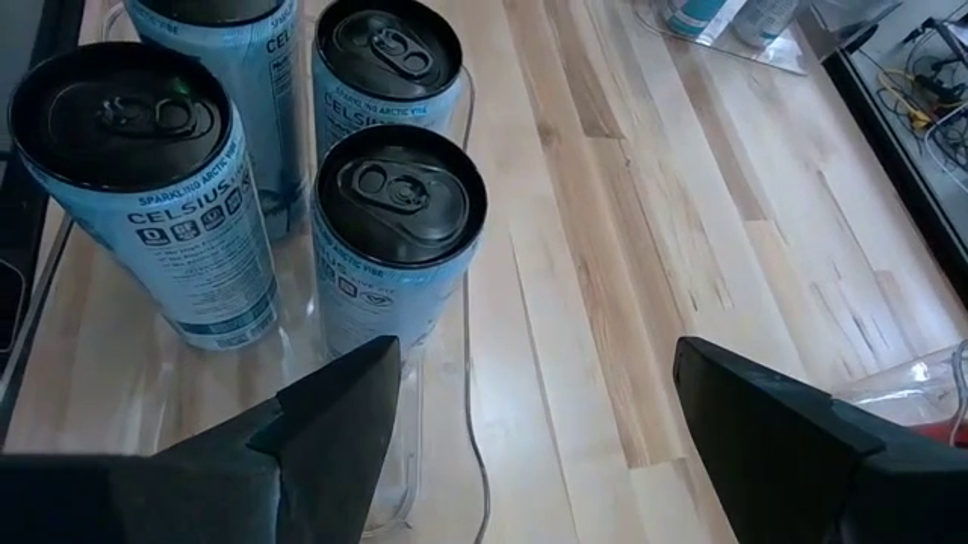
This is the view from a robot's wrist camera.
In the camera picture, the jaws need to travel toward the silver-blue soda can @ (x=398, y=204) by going up.
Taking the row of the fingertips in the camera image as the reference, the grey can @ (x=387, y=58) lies above it.
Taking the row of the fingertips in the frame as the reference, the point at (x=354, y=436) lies below it.
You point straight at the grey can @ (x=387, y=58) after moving 5 centimeters left and 7 centimeters up.
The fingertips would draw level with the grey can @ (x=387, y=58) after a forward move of 10 centimeters.
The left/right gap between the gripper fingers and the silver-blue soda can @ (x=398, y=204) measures 4 centimeters left.
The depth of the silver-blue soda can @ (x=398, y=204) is 16 centimeters.
